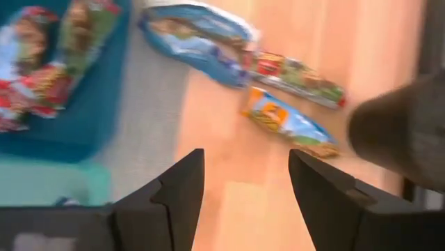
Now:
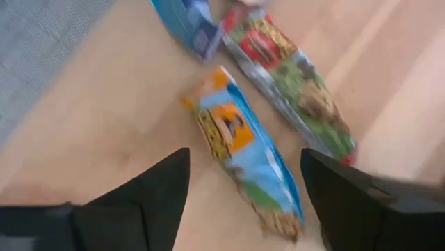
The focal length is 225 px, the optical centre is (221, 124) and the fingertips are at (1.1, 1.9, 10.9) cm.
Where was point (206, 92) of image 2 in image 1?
[254, 102]
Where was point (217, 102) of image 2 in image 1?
[261, 104]
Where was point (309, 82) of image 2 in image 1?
[301, 71]
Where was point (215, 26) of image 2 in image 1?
[244, 70]
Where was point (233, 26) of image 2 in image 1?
[249, 64]
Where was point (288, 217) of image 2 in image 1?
[327, 144]
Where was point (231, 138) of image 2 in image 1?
[278, 117]
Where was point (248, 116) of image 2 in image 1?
[279, 103]
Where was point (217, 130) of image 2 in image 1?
[268, 118]
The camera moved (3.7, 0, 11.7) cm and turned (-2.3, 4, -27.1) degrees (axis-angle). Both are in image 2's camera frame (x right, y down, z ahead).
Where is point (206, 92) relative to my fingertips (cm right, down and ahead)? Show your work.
Same point in image 1: (254, 102)
Lens distortion: small
Without the rotation = (254, 102) rotated by (2.3, -4, 27.1) degrees = (247, 107)
Disparity in x = 247 - 206 = 41 px
Pixels from centre = 247 - 221 = 26 px
Depth = (focal length · move right - pixels from centre · move ahead) / disparity = (225 · 3.7 - 26 · 11.7) / 41 = (832.5 - 304.2) / 41 = 528.3 / 41 = 12.9 cm
Right of the camera = (x - centre x) · depth / focal length = (206 - 221) · 12.9 / 225 = -0.9 cm
Down from the camera = (y - centre y) · depth / focal length = (92 - 124) · 12.9 / 225 = -1.8 cm
Offset = (right, down, depth) - fingertips = (-0.9, -1.8, 12.9) - (1.1, 1.9, 10.9) = (-2.0, -3.7, 2.0) cm
Between the fingers? no
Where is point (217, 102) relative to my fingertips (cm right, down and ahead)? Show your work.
Same point in image 1: (261, 104)
Lens distortion: small
Without the rotation = (261, 104) rotated by (2.3, -4, 27.1) degrees = (252, 112)
Disparity in x = 252 - 217 = 35 px
Pixels from centre = 252 - 221 = 31 px
Depth = (focal length · move right - pixels from centre · move ahead) / disparity = (225 · 3.7 - 31 · 11.7) / 35 = (832.5 - 362.7) / 35 = 469.8 / 35 = 13.4 cm
Right of the camera = (x - centre x) · depth / focal length = (217 - 221) · 13.4 / 225 = -0.2 cm
Down from the camera = (y - centre y) · depth / focal length = (102 - 124) · 13.4 / 225 = -1.3 cm
Offset = (right, down, depth) - fingertips = (-0.2, -1.3, 13.4) - (1.1, 1.9, 10.9) = (-1.3, -3.2, 2.5) cm
Between the fingers? no
